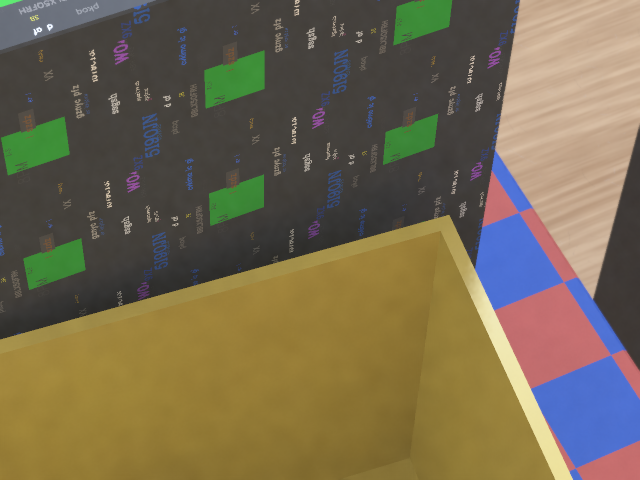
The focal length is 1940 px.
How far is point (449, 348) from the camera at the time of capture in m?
0.694

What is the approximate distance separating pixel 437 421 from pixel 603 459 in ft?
0.335

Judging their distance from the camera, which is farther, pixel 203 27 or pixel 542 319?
pixel 542 319

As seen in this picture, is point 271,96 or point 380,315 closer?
point 271,96

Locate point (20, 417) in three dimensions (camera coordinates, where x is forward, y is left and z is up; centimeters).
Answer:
(66.9, 10.3, -6.1)

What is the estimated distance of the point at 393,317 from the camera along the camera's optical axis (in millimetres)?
701

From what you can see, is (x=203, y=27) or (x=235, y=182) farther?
(x=235, y=182)

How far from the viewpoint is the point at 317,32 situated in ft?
1.951

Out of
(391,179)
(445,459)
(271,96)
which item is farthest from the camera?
(445,459)

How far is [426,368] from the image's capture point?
28.90 inches

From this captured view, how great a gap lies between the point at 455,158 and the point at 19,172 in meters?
0.172

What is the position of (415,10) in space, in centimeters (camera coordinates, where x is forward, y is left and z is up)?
(60.7, -3.0, 7.2)

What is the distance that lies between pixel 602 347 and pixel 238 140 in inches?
10.74

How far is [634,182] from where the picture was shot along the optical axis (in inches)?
53.99

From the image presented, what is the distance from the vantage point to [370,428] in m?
0.768

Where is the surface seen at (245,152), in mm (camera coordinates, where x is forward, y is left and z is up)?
(629, 24, 28)

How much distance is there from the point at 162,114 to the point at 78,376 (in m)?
0.113

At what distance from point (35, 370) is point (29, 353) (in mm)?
12

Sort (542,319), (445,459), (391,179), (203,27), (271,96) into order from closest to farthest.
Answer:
(203,27) → (271,96) → (391,179) → (445,459) → (542,319)

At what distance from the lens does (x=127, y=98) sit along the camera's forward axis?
22.85 inches

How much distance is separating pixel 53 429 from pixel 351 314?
0.113m

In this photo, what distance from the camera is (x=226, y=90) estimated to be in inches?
23.55

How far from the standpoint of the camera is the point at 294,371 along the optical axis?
0.709m
